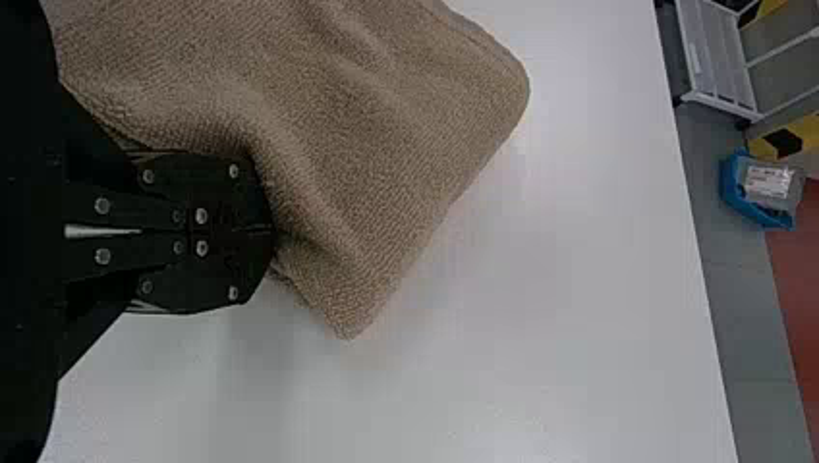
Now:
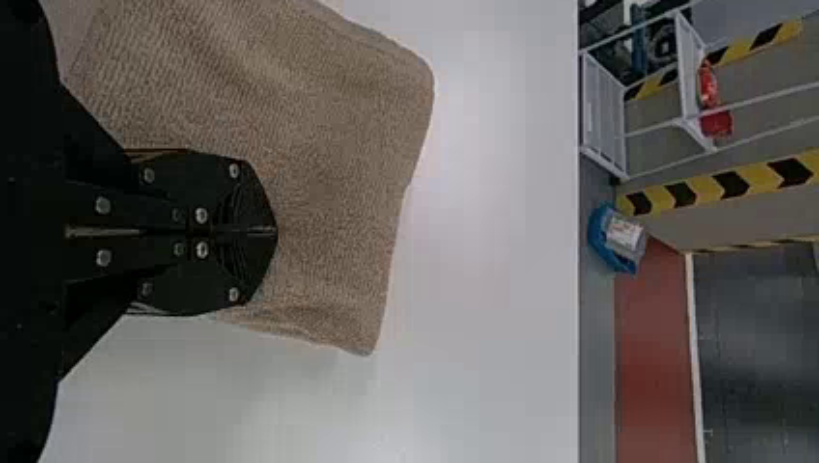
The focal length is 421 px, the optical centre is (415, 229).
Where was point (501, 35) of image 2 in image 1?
out of view
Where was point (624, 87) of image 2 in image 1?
[736, 13]
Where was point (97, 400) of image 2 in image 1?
[149, 394]
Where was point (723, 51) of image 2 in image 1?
out of view
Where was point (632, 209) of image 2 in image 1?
[774, 151]
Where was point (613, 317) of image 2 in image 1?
[770, 282]
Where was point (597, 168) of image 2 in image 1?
[718, 114]
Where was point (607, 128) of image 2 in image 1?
[721, 64]
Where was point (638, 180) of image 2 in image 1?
[776, 116]
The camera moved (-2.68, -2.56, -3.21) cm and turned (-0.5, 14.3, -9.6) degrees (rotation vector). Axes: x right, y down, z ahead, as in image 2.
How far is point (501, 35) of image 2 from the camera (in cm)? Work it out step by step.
Same point in image 1: out of view, so can't triangulate
Depth ≈ 38.3 cm
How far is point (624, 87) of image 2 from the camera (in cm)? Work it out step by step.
Same point in image 1: (736, 13)
Lens distortion: small
With the camera's turn undone = (736, 13) rotated by (0.5, -14.3, 9.6) degrees = (621, 81)
Disparity in y = 81 - 87 = -6 px, too small to triangulate
Depth ≈ 227.7 cm
